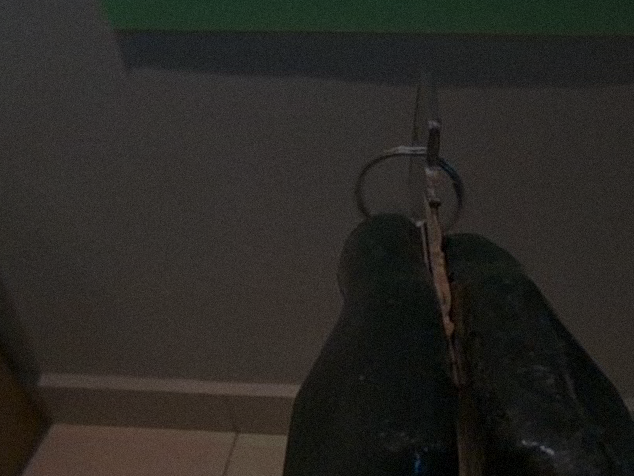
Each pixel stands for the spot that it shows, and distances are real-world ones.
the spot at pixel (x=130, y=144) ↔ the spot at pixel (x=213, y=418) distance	46.5 centimetres
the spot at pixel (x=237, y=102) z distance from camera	64.3 centimetres
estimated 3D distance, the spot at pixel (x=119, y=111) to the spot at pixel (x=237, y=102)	12.9 centimetres
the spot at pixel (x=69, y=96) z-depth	67.7 centimetres
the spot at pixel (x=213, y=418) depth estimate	98.2 centimetres
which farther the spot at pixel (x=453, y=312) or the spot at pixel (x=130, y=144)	the spot at pixel (x=130, y=144)
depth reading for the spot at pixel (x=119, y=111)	67.9 centimetres
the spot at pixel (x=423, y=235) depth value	9.4 centimetres
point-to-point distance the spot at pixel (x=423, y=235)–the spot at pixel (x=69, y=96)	65.9 centimetres
